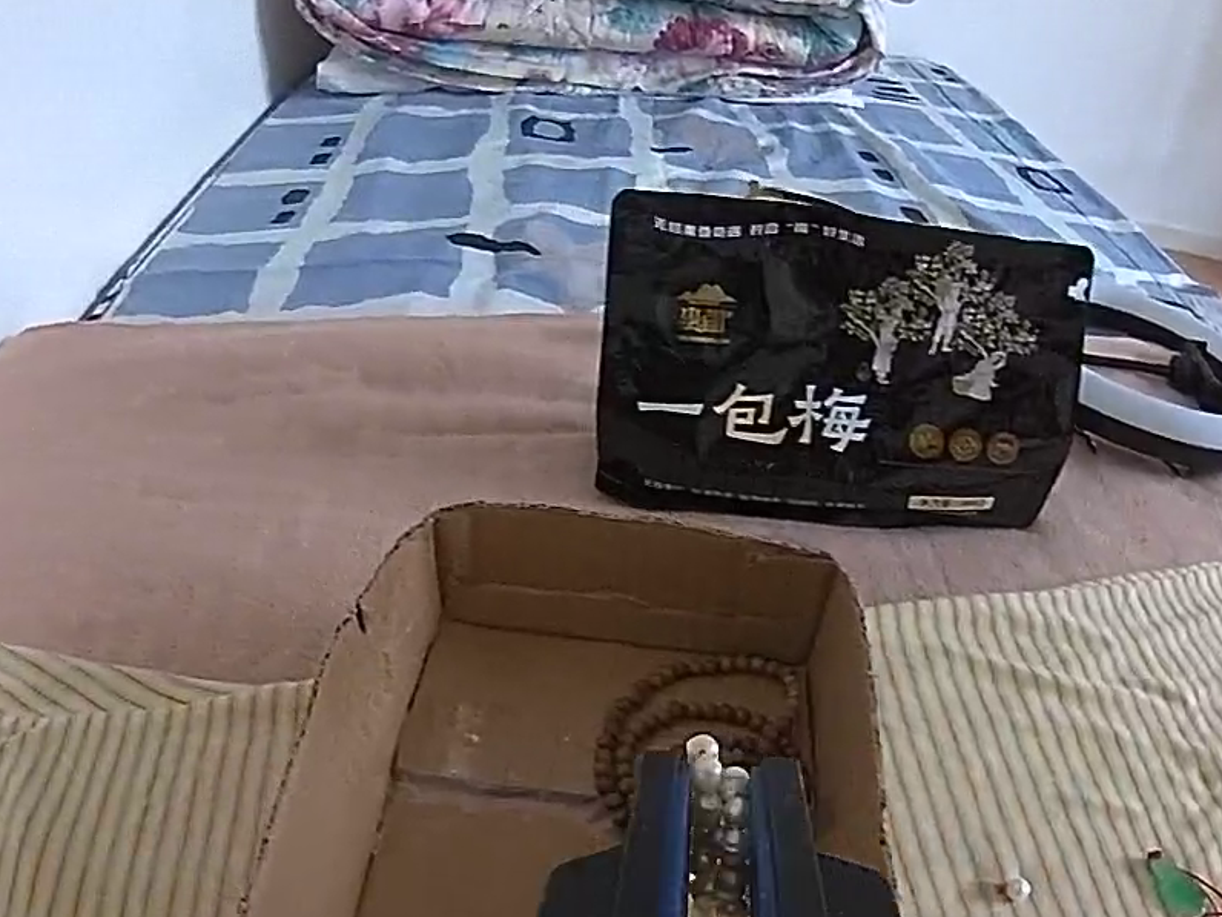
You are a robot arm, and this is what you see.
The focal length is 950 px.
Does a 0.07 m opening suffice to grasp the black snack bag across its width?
Nope.
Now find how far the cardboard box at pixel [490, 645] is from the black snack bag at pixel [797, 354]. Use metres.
0.193 m.
